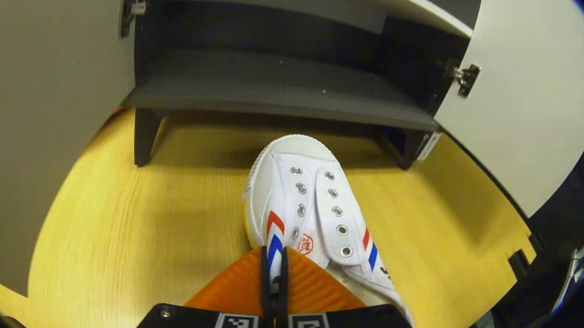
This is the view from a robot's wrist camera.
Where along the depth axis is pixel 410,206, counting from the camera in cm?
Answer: 34.9 cm.
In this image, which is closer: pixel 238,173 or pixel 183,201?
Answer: Pixel 183,201.
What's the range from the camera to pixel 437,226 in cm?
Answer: 32.4 cm.
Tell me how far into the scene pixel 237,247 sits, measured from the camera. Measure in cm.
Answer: 23.8 cm.
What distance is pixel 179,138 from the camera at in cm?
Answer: 34.8 cm.
